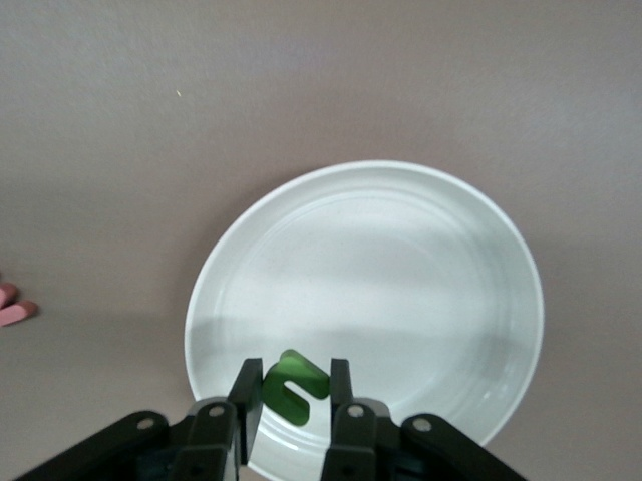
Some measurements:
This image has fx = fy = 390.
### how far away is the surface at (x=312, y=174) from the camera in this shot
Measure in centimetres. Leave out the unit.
19.3

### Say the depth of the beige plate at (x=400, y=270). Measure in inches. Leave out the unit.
8.8

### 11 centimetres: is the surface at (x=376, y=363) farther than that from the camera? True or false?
true

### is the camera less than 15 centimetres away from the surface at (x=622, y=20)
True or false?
false

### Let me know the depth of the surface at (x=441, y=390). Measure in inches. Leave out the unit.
9.5

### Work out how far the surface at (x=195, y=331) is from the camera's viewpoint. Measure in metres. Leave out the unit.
0.200

